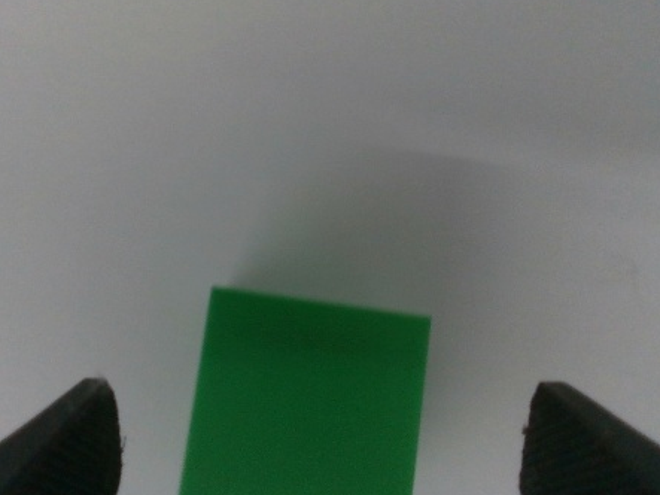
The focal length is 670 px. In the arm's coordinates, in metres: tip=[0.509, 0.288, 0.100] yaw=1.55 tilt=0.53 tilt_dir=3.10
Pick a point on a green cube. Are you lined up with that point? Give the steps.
Green cube: pixel (303, 449)
Going straight down, the gripper lands at: (314, 417)
Error right in the image ≈ -0.002 m
Error up in the image ≈ -0.006 m
Image right, in the arm's axes = (cos(yaw), sin(yaw)) = (cos(1.55), sin(1.55)) = (0.021, 1.000)
Image up, in the arm's axes = (-sin(yaw), cos(yaw)) = (-1.000, 0.021)
Move = error right × image right + error up × image up = -0.002 × (0.021, 1.000) + (-0.006) × (-1.000, 0.021) = (0.006, -0.002) m
Goal = tip + move = (0.509, 0.288) + (0.006, -0.002) = (0.515, 0.286) m
Distance to move = √(0.006² + (-0.002)²) = 0.006 m
Lined up (within 0.02 m)? 0.006 < 0.02, so yes
